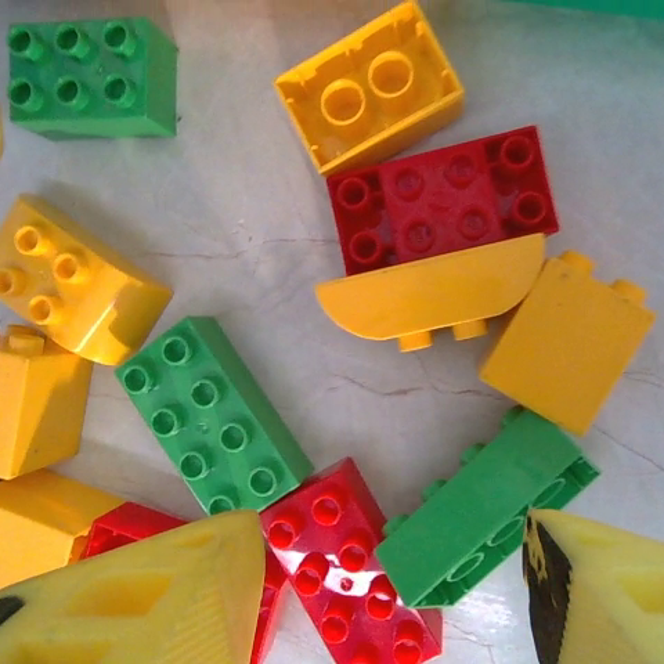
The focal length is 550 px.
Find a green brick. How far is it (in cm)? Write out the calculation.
Location: (487, 505)
Edges: (395, 587), (565, 433)
Apparent span = √((565 - 395)² + (587 - 433)²) = 229 px
Real span ≈ 6.3 cm
Distance = focal length × real span / apparent span = 550 × 6.3 / 229 = 15.1 cm
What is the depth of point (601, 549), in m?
0.07
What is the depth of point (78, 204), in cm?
19.3
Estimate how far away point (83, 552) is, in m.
0.17
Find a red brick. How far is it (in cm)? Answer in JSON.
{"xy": [350, 555], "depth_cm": 16.4}
